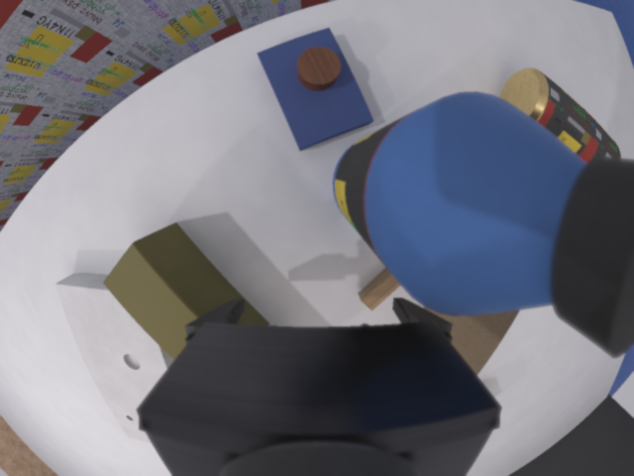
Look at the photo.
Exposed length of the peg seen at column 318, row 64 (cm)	1.4 cm
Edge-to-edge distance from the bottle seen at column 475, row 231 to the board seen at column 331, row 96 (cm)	0.7 cm
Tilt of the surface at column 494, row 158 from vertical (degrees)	31°
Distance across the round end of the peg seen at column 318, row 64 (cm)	2.4 cm
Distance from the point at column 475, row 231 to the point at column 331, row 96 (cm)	13.2 cm
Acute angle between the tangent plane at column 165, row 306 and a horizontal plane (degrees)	0°
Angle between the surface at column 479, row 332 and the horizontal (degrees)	90°
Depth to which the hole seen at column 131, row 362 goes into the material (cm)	0.5 cm
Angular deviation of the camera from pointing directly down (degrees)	14°
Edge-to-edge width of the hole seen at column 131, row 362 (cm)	1.7 cm
